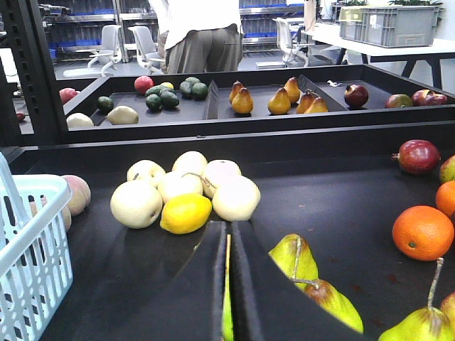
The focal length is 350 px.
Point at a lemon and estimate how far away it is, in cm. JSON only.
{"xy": [185, 213], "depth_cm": 57.7}
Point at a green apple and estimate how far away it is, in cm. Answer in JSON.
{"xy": [136, 202], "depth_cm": 58.9}
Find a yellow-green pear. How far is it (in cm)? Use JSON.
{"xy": [293, 255], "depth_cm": 42.7}
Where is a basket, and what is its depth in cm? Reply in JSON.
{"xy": [24, 283], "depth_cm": 37.1}
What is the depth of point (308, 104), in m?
1.08
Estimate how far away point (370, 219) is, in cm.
62.0
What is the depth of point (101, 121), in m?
1.22
